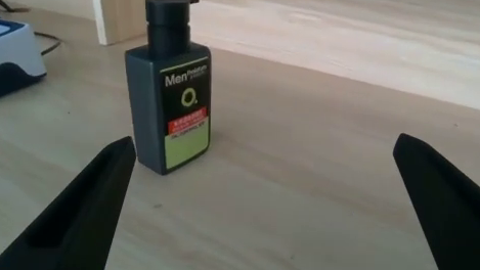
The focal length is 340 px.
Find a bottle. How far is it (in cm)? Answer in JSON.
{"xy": [167, 63], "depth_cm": 24.2}
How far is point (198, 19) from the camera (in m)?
0.59
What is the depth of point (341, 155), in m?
0.34
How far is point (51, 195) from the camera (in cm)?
26.6
